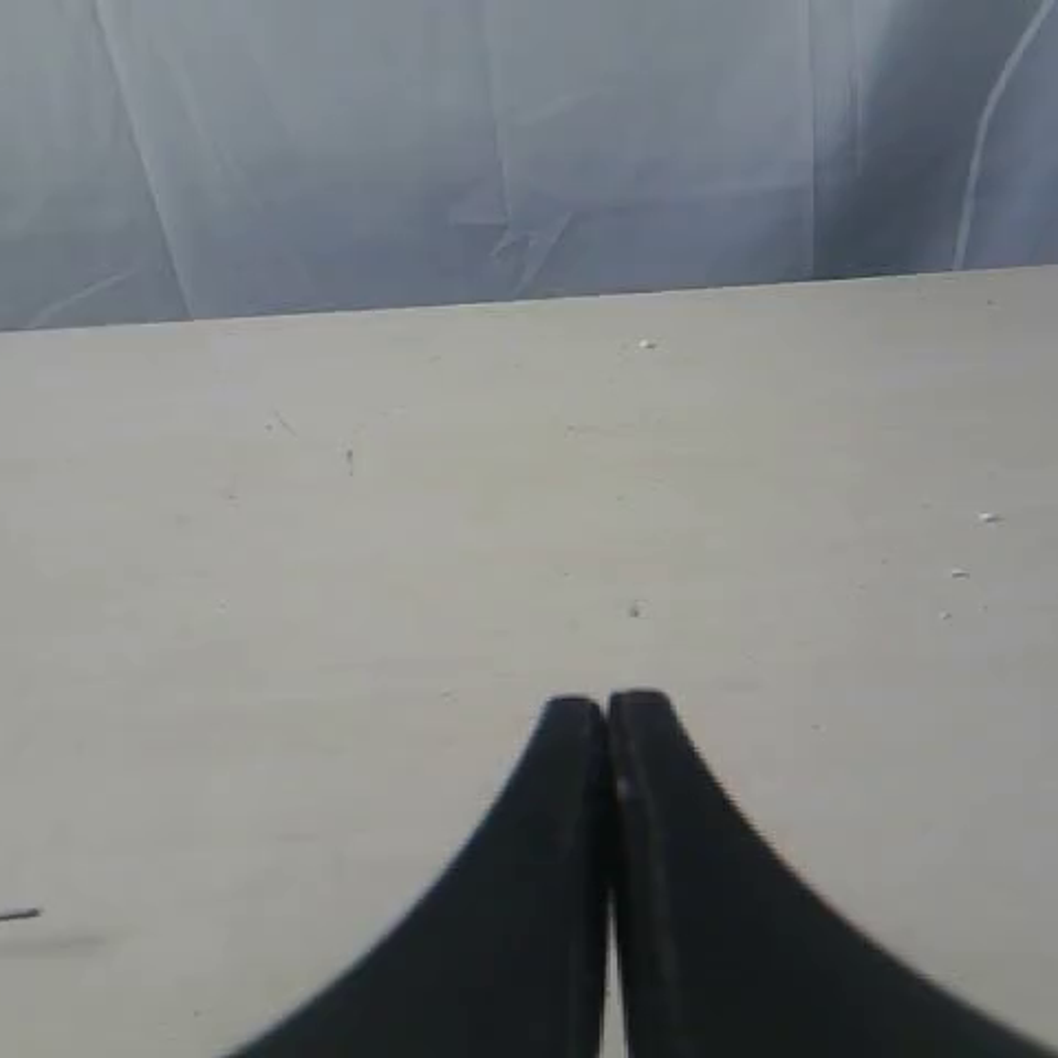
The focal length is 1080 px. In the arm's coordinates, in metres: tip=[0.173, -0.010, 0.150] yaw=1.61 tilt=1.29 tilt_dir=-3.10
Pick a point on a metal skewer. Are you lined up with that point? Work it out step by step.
Metal skewer: pixel (23, 913)
Spot straight below the gripper: below the picture
Error right in the picture ≈ -0.167 m
Error up in the picture ≈ 0.108 m
Picture right, in the arm's axes = (cos(yaw), sin(yaw)) = (cos(1.61), sin(1.61)) = (-0.039, 0.999)
Picture up, in the arm's axes = (-sin(yaw), cos(yaw)) = (-0.999, -0.039)
Move = error right × picture right + error up × picture up = -0.167 × (-0.039, 0.999) + 0.108 × (-0.999, -0.039) = (-0.101, -0.171) m
Goal = tip + move = (0.173, -0.010) + (-0.101, -0.171) = (0.072, -0.181) m
Distance to move = √((-0.101)² + (-0.171)²) = 0.199 m
Lined up (within 0.02 m)? 0.199 ≥ 0.02, so no
